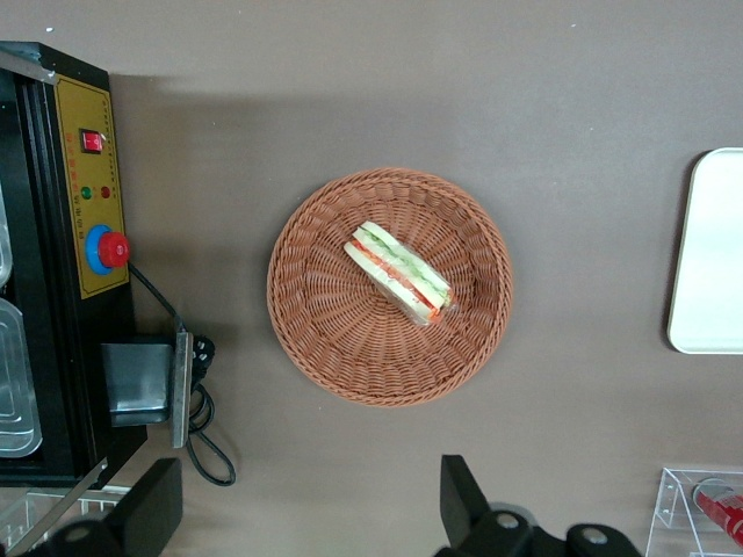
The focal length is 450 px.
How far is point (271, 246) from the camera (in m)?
0.58
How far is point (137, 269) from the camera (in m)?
0.59
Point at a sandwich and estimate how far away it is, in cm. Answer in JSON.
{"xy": [398, 273], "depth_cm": 48.9}
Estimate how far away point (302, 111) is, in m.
0.55
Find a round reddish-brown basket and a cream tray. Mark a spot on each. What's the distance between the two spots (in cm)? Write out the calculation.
Round reddish-brown basket: pixel (314, 337), depth ~ 58.0 cm
Cream tray: pixel (711, 250), depth ~ 57.3 cm
Difference in the image plane ~ 52.1 cm
Depth difference = 58.0 - 57.3 = 0.7 cm
Straight-line distance = sqrt(difference in the image plane**2 + depth difference**2) = sqrt(52.1**2 + 0.7**2) = 52.1 cm
